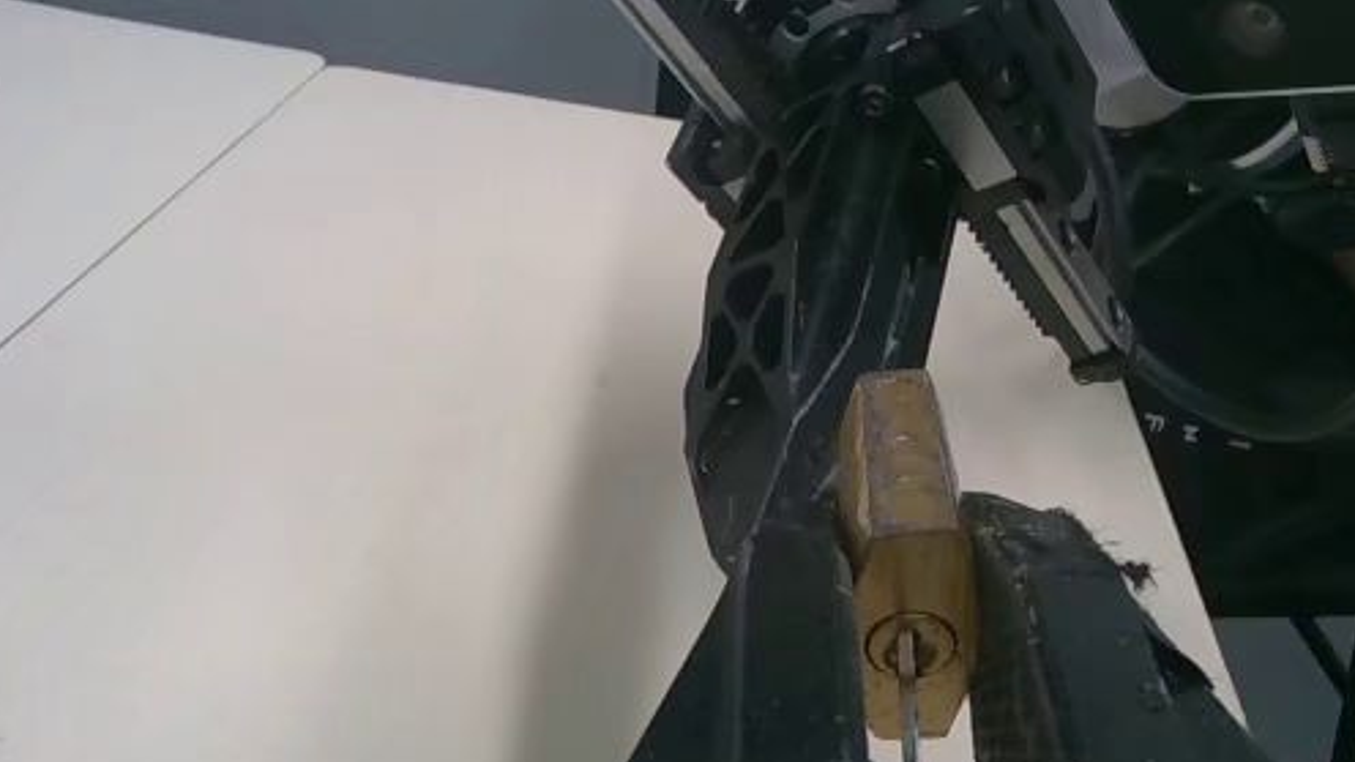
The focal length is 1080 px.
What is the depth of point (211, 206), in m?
0.413
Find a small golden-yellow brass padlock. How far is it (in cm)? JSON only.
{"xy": [905, 553], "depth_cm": 8.9}
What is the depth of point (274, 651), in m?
0.258
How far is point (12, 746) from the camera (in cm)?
22.7
